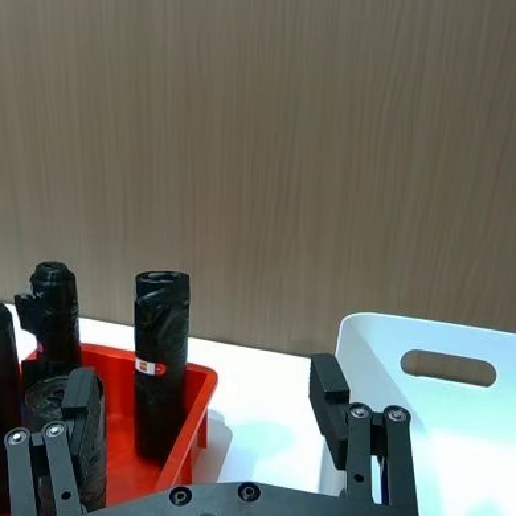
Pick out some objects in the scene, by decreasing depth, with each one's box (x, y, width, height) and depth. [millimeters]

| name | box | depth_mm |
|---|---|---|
| black plastic bag roll | [15, 261, 66, 109] | 442 |
| black plastic bag roll | [134, 271, 55, 191] | 415 |

